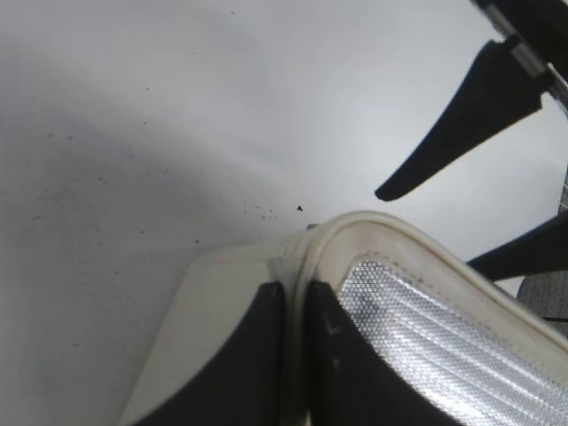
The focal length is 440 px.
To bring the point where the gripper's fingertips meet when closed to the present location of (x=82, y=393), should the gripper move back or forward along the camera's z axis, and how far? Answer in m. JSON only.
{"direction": "forward", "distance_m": 0.090}

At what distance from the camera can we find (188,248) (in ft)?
0.79

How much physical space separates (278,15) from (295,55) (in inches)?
1.10

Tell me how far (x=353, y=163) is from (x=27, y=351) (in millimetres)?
211

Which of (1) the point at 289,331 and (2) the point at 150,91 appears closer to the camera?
(1) the point at 289,331

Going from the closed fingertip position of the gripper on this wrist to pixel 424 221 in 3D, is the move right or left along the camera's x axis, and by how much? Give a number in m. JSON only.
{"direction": "right", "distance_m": 0.098}

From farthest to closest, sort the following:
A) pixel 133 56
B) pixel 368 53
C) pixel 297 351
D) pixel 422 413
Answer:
pixel 368 53 → pixel 133 56 → pixel 297 351 → pixel 422 413

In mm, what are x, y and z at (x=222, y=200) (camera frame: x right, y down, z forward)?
(-36, 1, 253)

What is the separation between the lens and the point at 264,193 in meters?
0.27

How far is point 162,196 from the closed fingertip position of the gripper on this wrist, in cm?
14.2

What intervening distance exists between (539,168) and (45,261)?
373 millimetres

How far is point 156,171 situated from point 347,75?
0.486 ft

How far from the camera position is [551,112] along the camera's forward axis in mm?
393

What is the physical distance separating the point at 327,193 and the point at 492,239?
0.15m

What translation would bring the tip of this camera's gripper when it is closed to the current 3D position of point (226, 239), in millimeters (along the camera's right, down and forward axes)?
(-36, -12, 131)

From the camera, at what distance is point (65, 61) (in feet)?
0.75

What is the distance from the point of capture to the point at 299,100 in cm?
28.4

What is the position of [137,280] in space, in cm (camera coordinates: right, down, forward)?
(-7.6, 4.3, 22.7)

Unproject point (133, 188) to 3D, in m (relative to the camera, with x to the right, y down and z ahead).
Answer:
(-0.080, -0.005, 0.233)

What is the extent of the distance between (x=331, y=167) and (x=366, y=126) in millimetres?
43

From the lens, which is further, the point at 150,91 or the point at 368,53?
the point at 368,53

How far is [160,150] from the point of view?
24.1cm

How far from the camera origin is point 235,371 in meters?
0.08

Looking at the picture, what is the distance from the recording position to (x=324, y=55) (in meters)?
0.30

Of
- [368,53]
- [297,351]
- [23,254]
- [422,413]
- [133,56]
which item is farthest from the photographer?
[368,53]

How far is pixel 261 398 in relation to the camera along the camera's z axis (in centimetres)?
6.9

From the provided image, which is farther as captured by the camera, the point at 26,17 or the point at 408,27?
the point at 408,27
